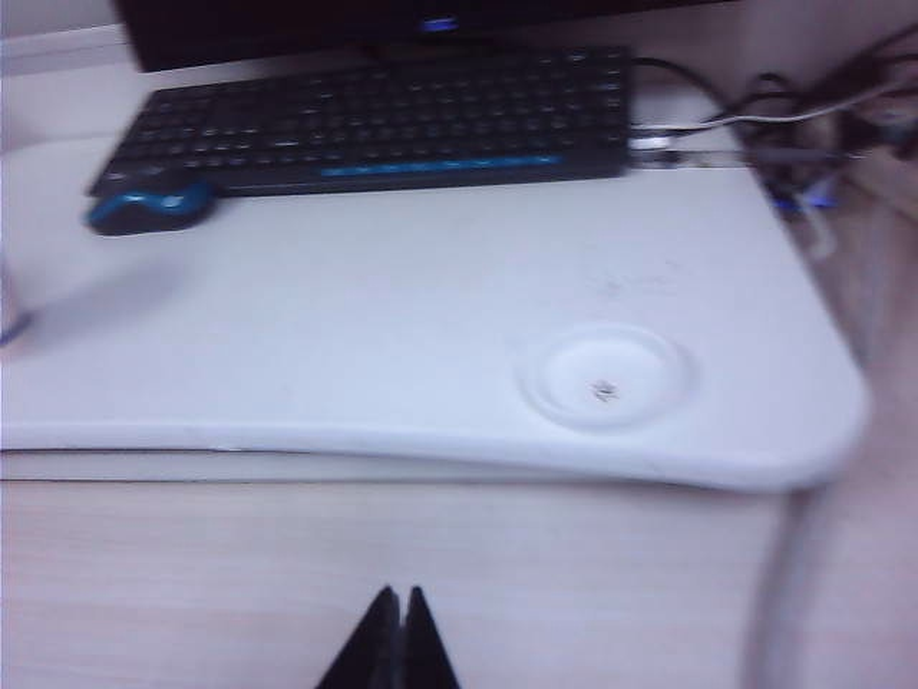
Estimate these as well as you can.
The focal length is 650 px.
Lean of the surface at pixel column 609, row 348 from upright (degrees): 88°
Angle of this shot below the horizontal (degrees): 37°
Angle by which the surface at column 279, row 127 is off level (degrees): 17°
